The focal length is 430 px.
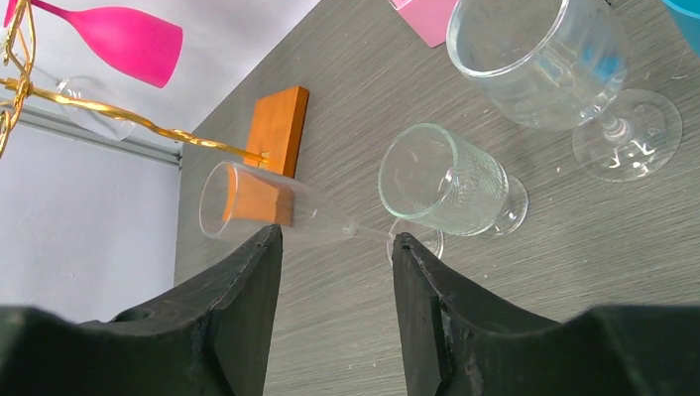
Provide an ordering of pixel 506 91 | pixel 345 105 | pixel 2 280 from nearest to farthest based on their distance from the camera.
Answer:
pixel 506 91, pixel 345 105, pixel 2 280

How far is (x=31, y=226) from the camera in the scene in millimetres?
766

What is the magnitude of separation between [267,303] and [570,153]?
0.968 feet

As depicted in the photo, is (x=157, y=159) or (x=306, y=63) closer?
(x=306, y=63)

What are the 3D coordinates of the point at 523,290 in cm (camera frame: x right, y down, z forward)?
(13.5, 7.2, 33.6)

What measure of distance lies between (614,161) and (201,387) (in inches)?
12.81

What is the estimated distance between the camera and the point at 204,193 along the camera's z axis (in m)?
0.304

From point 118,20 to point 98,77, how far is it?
0.363 metres

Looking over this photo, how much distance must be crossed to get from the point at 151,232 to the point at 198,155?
207mm

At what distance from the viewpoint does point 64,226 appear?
2.644ft

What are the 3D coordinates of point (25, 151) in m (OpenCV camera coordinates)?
(-0.623, -0.089, 0.804)

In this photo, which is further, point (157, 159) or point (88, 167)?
point (157, 159)

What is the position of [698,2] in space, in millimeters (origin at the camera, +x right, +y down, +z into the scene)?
(141, -79, 173)

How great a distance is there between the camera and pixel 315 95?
0.610 m

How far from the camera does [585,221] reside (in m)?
0.314

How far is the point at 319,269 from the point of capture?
1.703 feet

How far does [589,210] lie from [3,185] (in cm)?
91.9

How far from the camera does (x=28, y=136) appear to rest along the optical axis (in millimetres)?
818

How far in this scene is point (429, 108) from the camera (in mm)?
448

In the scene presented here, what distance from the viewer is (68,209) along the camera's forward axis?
82.2 cm

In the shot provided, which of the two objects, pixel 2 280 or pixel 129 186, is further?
pixel 129 186

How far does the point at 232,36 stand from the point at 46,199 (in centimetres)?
47.5

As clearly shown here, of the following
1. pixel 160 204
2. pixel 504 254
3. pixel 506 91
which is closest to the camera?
pixel 506 91
